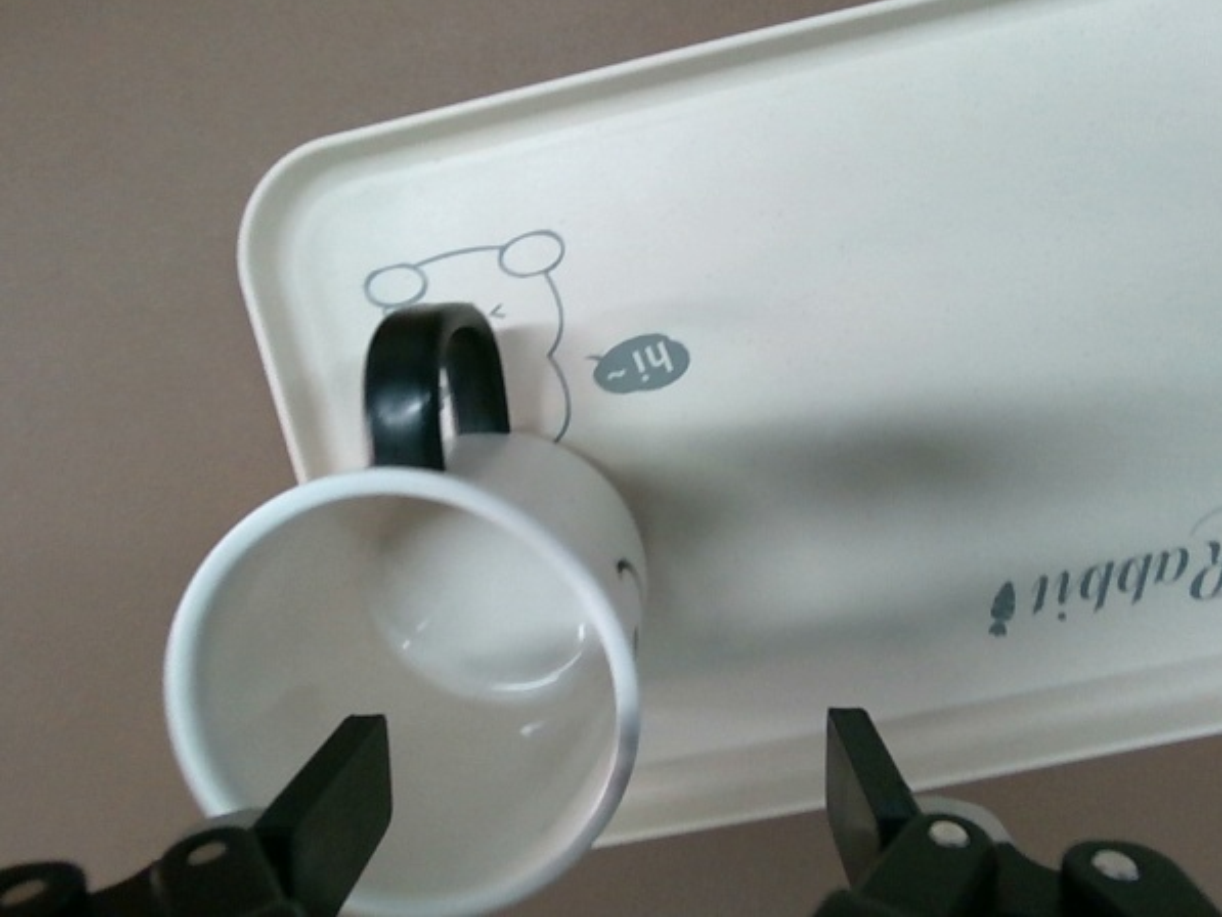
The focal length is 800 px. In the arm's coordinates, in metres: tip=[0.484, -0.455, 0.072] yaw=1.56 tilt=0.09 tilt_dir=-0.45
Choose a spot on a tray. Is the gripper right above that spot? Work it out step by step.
Tray: at (911, 293)
Going straight down, the gripper lands at: (611, 734)
Offset right in the image ≈ 0.080 m
Offset up in the image ≈ 0.089 m
Image right, in the arm's axes = (cos(yaw), sin(yaw)) = (cos(1.56), sin(1.56)) = (0.011, 1.000)
Image up, in the arm's axes = (-sin(yaw), cos(yaw)) = (-1.000, 0.011)
Move = offset right × image right + offset up × image up = 0.080 × (0.011, 1.000) + 0.089 × (-1.000, 0.011) = (-0.088, 0.081) m
Goal = tip + move = (0.484, -0.455) + (-0.088, 0.081) = (0.396, -0.374) m
Length of the move = √((-0.088)² + 0.081²) = 0.120 m
Lined up (within 0.02 m)? 0.120 ≥ 0.02, so no
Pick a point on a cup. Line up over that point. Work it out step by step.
Cup: at (447, 588)
Going straight down, the gripper lands at: (611, 734)
Offset right in the image ≈ -0.057 m
Offset up in the image ≈ 0.003 m
Image right, in the arm's axes = (cos(yaw), sin(yaw)) = (cos(1.56), sin(1.56)) = (0.011, 1.000)
Image up, in the arm's axes = (-sin(yaw), cos(yaw)) = (-1.000, 0.011)
Move = offset right × image right + offset up × image up = -0.057 × (0.011, 1.000) + 0.003 × (-1.000, 0.011) = (-0.004, -0.057) m
Goal = tip + move = (0.484, -0.455) + (-0.004, -0.057) = (0.480, -0.512) m
Length of the move = √((-0.004)² + (-0.057)²) = 0.057 m
Lined up already (within 0.02 m)? 0.057 ≥ 0.02, so no
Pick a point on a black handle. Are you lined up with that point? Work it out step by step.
Black handle: at (420, 342)
Going straight down, the gripper lands at: (611, 734)
Offset right in the image ≈ -0.039 m
Offset up in the image ≈ 0.081 m
Image right, in the arm's axes = (cos(yaw), sin(yaw)) = (cos(1.56), sin(1.56)) = (0.011, 1.000)
Image up, in the arm's axes = (-sin(yaw), cos(yaw)) = (-1.000, 0.011)
Move = offset right × image right + offset up × image up = -0.039 × (0.011, 1.000) + 0.081 × (-1.000, 0.011) = (-0.081, -0.038) m
Goal = tip + move = (0.484, -0.455) + (-0.081, -0.038) = (0.403, -0.493) m
Length of the move = √((-0.081)² + (-0.038)²) = 0.089 m
Lined up (within 0.02 m)? 0.089 ≥ 0.02, so no
